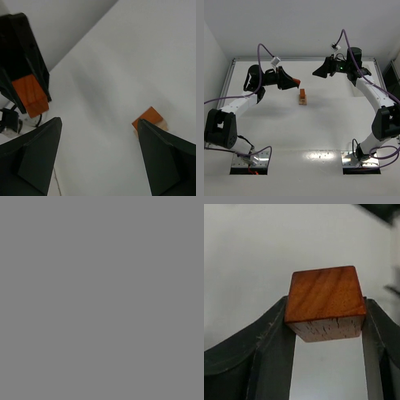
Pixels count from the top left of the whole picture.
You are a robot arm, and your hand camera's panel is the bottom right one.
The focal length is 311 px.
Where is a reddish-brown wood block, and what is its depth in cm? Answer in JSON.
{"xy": [324, 302], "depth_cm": 12.3}
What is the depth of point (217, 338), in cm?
40.2
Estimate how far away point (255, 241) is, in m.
0.534
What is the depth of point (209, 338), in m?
0.396
